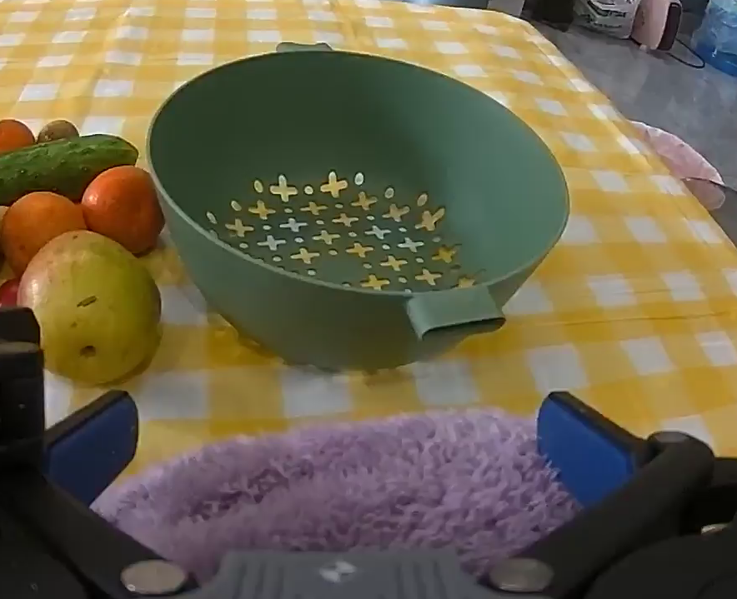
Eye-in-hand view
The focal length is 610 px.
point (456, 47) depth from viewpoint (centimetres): 58.3
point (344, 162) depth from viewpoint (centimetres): 37.7
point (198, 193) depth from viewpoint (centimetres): 31.7
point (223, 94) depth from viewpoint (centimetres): 31.7
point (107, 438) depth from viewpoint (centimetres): 11.7
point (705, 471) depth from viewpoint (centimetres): 8.3
